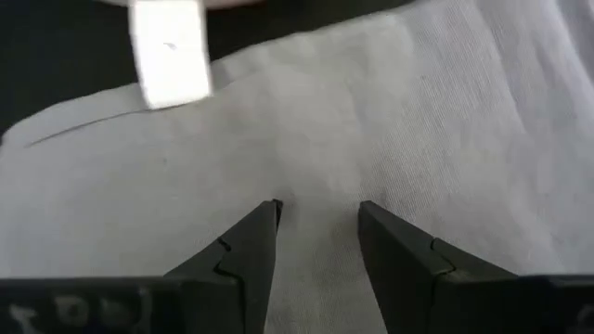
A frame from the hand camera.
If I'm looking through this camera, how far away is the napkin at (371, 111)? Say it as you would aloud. Five inches.
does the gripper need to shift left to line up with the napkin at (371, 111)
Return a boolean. False
